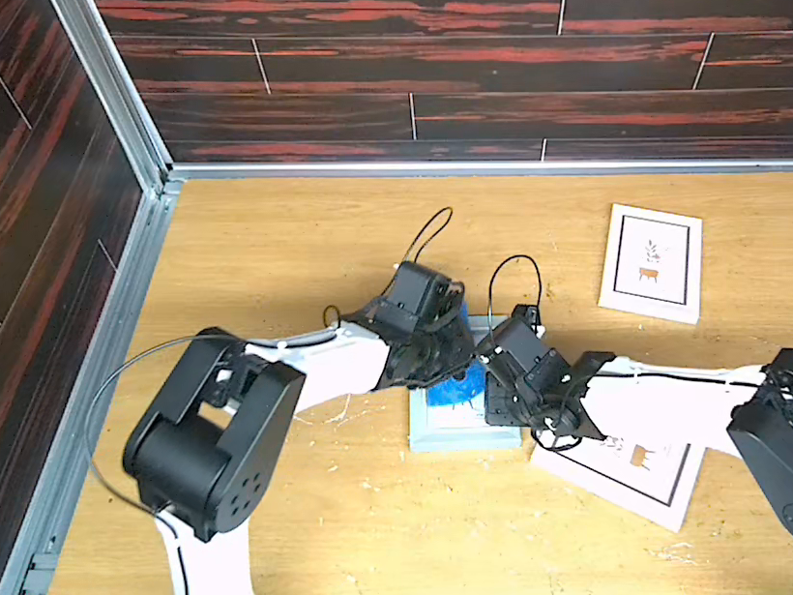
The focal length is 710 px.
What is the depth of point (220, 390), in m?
0.563
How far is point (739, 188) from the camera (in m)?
1.198
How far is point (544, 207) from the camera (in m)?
1.188
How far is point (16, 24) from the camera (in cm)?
89.2
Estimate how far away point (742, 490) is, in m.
0.887
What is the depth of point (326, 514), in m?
0.871
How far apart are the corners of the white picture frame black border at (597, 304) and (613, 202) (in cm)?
19.4
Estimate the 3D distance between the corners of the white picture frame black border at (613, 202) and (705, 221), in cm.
14.5
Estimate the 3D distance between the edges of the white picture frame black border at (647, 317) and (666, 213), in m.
0.183
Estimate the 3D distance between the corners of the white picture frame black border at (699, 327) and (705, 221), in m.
0.191
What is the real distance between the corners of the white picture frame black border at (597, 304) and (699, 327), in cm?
14.9
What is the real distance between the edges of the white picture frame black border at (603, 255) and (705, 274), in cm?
15.4
